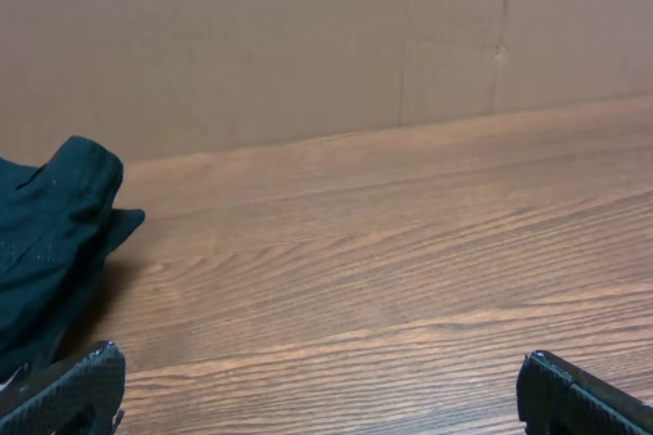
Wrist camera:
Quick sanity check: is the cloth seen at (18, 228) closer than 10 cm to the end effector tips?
No
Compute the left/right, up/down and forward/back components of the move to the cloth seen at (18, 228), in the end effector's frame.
19.1 cm to the left; 4.8 cm down; 15.8 cm forward
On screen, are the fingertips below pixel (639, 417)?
No
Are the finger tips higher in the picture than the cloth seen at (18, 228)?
No
